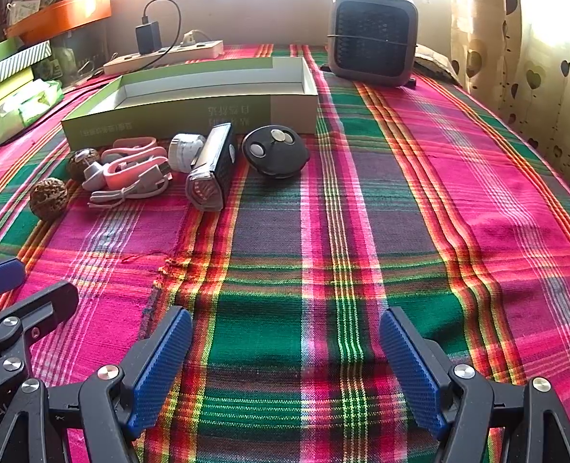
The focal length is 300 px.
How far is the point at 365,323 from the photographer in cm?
12.0

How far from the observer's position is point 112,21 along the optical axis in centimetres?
52.8

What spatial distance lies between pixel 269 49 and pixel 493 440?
65.5cm

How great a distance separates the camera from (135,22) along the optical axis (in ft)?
1.781

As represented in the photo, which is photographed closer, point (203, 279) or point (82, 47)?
point (203, 279)

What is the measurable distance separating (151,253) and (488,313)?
177 millimetres

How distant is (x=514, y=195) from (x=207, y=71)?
35.3 centimetres

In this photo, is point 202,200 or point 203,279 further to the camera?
point 202,200

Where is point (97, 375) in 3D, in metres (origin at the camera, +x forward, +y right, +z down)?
(0.063, -0.052, 0.040)

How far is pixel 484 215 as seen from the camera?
0.555 feet

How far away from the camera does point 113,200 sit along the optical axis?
0.572 ft

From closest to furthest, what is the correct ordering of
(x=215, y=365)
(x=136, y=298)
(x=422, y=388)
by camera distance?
(x=422, y=388) → (x=215, y=365) → (x=136, y=298)

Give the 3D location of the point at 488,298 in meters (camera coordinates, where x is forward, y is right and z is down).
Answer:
(0.123, 0.103, 0.034)

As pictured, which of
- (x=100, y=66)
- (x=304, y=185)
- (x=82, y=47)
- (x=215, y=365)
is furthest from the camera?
(x=100, y=66)

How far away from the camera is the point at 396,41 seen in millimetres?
298

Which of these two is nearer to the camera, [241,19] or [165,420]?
[165,420]

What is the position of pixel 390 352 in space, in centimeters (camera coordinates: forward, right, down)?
(9.7, 3.8, 4.4)

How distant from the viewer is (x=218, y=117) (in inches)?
8.74

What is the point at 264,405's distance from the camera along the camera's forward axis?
0.312ft

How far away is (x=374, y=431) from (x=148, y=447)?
8.4cm

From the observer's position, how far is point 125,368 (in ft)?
0.228

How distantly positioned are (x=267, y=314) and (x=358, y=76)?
0.346m

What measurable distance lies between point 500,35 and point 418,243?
0.482 meters
